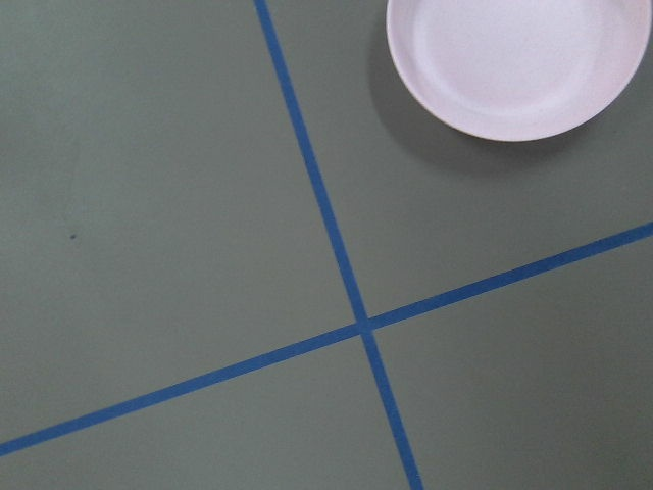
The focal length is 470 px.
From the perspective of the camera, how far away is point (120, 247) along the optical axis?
16.23 inches

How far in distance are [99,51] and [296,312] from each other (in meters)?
0.296

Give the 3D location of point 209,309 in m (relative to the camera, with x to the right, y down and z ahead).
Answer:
(-0.099, 0.053, 0.401)

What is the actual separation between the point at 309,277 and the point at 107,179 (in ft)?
0.656

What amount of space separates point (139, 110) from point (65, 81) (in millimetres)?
77

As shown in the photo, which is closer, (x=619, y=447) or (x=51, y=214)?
(x=619, y=447)

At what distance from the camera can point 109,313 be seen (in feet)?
1.340

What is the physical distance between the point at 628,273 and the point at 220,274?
0.329m

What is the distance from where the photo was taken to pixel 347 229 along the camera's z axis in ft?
1.296

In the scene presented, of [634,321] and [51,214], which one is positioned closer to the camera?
[634,321]

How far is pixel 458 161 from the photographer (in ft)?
1.276

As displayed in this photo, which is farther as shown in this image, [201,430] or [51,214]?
[51,214]

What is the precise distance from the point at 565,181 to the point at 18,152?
475 millimetres

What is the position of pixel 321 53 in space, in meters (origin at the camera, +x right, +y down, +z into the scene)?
(-0.004, -0.166, 0.407)

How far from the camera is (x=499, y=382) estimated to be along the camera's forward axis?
376 mm

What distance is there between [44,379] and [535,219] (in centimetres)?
43.6

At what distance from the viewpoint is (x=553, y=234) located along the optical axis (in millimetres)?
379

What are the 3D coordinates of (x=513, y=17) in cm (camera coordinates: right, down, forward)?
(15.3, -18.8, 38.7)

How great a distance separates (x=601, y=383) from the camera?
36.9 centimetres

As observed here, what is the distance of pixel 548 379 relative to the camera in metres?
0.373

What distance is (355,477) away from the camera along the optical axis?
38.1cm
